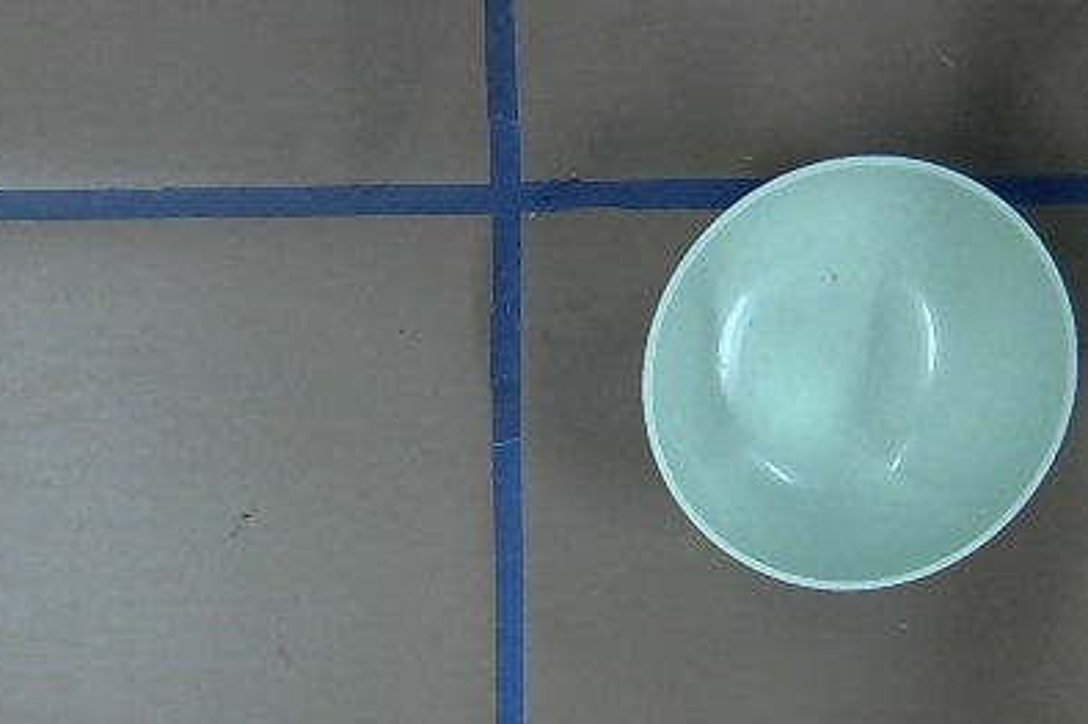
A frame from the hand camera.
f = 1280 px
How far back from the lens is the green bowl at pixel (860,353)? Use a full sentence.
As far as I can tell, the green bowl at pixel (860,353) is 43.7cm from the camera.
Is the green bowl at pixel (860,353) more than 10cm wide, edge to edge? True or false?
true
